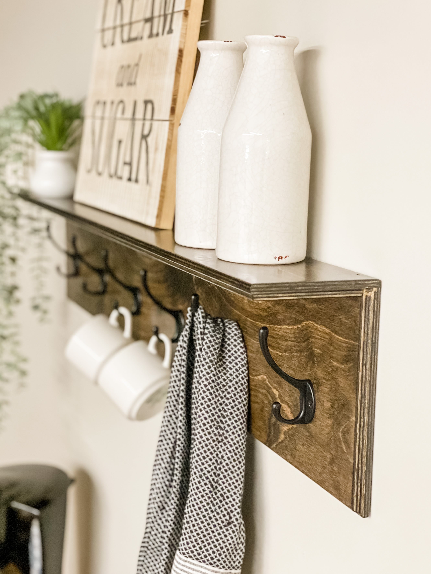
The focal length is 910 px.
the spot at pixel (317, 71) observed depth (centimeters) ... 67.6
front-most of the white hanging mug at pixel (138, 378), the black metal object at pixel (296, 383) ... black metal object
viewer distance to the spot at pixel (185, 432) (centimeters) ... 77.8
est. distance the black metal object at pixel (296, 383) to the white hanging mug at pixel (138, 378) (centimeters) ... 25.0
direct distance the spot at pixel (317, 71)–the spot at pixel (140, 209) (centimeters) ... 24.2
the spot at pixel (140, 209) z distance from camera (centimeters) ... 84.9
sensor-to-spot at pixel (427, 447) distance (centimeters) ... 60.1
